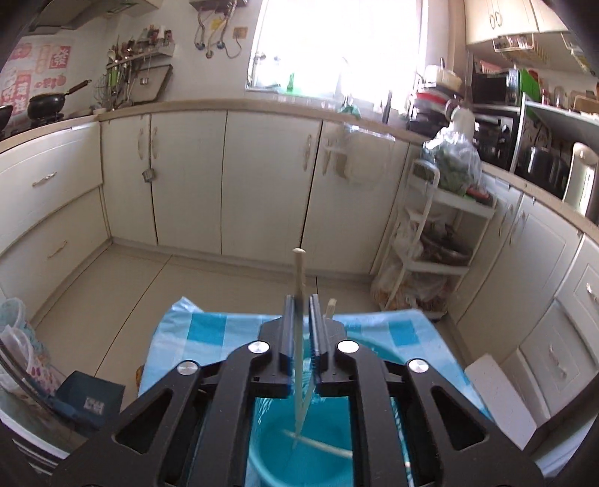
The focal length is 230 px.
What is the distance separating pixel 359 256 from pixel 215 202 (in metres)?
0.692

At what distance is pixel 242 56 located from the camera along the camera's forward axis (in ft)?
3.341

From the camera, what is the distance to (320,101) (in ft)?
3.925

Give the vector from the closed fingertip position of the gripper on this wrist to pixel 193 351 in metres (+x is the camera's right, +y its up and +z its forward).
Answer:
(-0.146, -0.116, 0.142)

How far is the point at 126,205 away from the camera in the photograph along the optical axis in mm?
925

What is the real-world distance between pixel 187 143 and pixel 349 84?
0.940 meters

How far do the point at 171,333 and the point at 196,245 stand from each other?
831 mm

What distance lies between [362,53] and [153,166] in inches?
54.23

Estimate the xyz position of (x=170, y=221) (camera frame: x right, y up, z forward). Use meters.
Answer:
(-0.606, 0.106, 0.978)

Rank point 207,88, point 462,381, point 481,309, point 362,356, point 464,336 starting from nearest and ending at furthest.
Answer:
point 362,356 → point 462,381 → point 481,309 → point 464,336 → point 207,88

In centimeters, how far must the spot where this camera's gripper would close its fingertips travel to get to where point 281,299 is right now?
88.0

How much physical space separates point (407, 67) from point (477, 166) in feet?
3.444

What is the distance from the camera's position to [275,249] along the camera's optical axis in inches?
41.15

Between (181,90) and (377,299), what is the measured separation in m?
1.630

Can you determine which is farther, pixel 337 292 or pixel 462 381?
pixel 337 292

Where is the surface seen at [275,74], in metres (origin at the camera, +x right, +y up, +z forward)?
(-0.137, 1.028, 1.127)

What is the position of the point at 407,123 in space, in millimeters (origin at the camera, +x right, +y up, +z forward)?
(678, 736, 1164)

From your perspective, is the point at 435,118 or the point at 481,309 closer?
the point at 481,309

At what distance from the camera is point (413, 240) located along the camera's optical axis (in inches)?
29.70

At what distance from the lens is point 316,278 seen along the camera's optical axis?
1.128 metres

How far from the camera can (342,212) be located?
0.940 m

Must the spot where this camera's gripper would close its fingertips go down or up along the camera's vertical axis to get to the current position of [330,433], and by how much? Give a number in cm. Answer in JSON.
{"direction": "down", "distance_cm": 18.6}

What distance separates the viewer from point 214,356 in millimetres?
275

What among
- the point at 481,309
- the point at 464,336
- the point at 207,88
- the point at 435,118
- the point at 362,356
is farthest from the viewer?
the point at 207,88

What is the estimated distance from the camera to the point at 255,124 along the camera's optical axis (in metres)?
0.775

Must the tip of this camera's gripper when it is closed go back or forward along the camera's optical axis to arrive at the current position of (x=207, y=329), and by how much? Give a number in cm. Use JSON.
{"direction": "forward", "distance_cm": 17.9}
